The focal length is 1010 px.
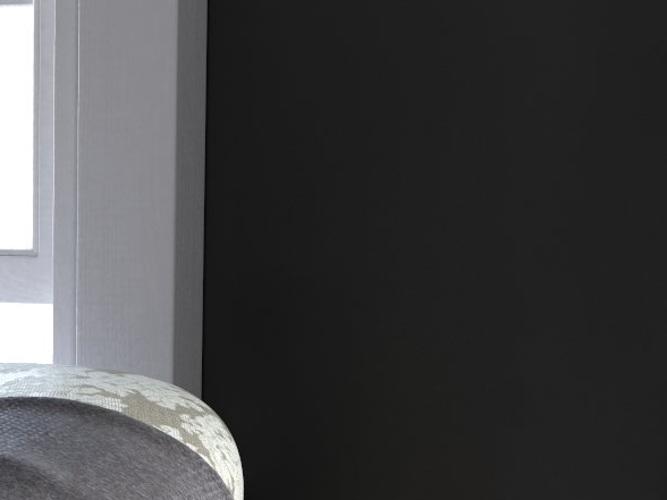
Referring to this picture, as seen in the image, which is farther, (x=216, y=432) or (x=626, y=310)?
(x=626, y=310)

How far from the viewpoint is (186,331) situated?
1.78 m

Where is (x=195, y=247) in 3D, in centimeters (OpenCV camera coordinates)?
(-24, 0, 182)

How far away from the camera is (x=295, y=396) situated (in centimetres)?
181

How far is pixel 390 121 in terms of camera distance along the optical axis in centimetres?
179

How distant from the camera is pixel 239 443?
1.84 meters

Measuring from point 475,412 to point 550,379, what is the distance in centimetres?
14

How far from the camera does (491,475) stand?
1721 millimetres

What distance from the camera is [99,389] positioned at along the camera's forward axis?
942 millimetres

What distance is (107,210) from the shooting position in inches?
69.4

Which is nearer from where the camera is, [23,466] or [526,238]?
[23,466]

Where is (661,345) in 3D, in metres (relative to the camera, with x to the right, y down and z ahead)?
(0.55, 0.16, 1.66)

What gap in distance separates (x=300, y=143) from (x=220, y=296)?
31 cm

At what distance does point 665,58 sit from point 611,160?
19 cm

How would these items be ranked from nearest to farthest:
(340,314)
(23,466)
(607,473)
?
(23,466)
(607,473)
(340,314)

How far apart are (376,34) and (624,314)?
0.65 m

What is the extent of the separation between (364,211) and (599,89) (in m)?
0.45

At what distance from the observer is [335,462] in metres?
1.79

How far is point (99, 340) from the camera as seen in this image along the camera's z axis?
1760 millimetres

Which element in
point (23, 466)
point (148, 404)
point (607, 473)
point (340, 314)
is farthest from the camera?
point (340, 314)

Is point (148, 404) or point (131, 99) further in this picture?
point (131, 99)

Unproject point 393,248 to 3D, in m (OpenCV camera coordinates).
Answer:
(0.11, 0.00, 1.78)

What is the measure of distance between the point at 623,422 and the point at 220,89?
928 mm
